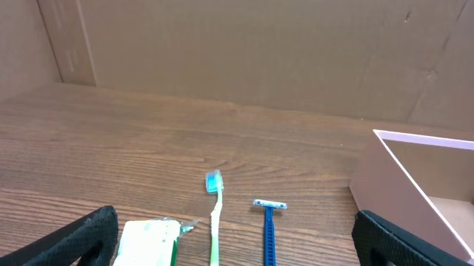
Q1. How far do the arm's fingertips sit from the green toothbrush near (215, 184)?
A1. 25.0 centimeters

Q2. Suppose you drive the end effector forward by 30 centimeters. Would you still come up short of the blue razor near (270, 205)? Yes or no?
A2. no

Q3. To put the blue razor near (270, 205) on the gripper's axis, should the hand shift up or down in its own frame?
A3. down

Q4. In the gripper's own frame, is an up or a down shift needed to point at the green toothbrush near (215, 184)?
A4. down

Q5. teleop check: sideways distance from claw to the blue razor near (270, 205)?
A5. 4.3 centimeters right

